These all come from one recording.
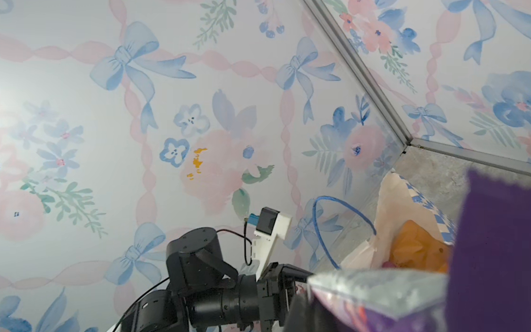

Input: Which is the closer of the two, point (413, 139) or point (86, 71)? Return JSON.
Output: {"result": "point (86, 71)"}
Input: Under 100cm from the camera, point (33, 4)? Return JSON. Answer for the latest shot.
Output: {"result": true}
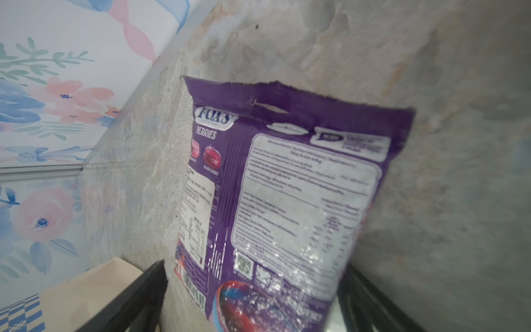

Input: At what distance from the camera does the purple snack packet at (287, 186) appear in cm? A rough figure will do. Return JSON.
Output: {"result_cm": 8}
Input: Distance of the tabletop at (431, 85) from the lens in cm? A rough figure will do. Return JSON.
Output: {"result_cm": 7}
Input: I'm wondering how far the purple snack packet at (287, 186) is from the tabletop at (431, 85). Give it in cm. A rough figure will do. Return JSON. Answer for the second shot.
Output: {"result_cm": 7}
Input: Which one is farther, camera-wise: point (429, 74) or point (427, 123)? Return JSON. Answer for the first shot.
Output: {"result": "point (427, 123)"}
